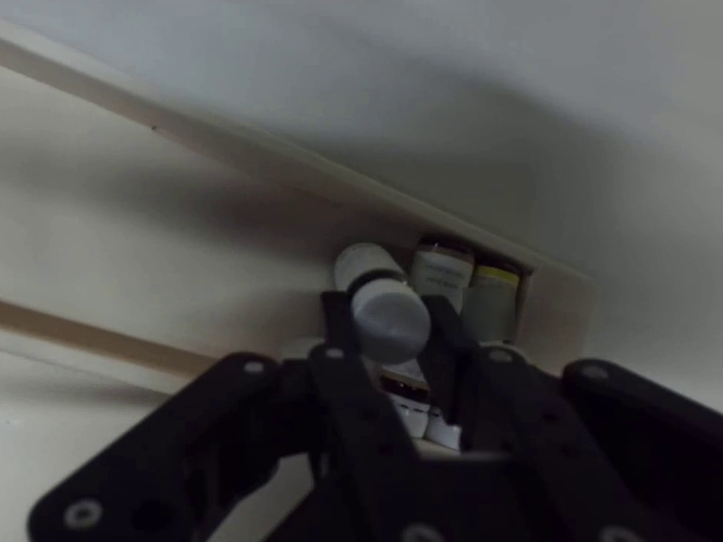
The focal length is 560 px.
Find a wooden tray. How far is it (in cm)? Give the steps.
Position in the image: (56, 222)
Endpoints: (149, 388), (216, 120)
Size in the image = sqrt((216 - 149)**2 + (388 - 120)**2) = 276 px
Real size ~ 9.0 cm
Depth = focal length * real size / size in the image = 560 * 9.0 / 276 = 18.3 cm
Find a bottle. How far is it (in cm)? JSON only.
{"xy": [390, 311], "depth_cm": 16.1}
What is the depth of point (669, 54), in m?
0.301
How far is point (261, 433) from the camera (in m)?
0.118
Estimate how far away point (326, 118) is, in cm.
22.5
